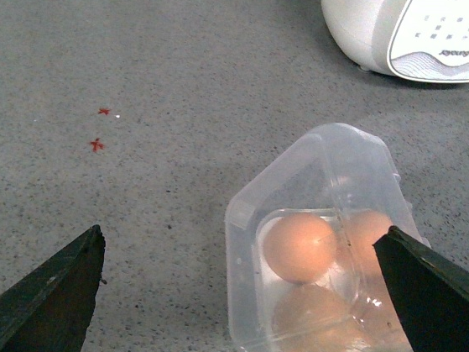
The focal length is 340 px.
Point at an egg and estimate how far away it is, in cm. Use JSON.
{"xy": [299, 244], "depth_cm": 19.1}
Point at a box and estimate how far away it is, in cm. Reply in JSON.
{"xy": [308, 297], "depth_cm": 17.5}
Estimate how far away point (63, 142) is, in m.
0.31
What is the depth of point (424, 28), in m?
0.31
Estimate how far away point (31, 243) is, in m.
0.24
